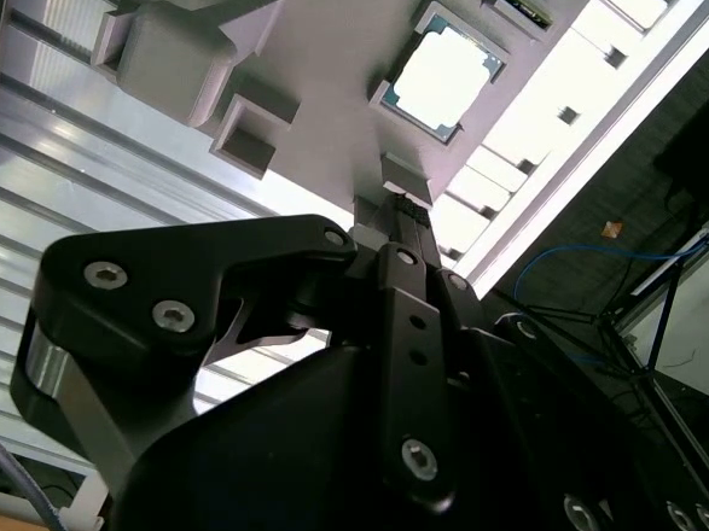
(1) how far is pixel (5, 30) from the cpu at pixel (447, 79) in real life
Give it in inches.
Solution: ~9.8 inches
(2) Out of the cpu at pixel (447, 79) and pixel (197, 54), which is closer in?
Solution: pixel (197, 54)
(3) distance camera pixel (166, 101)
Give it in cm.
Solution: ~14.9 centimetres
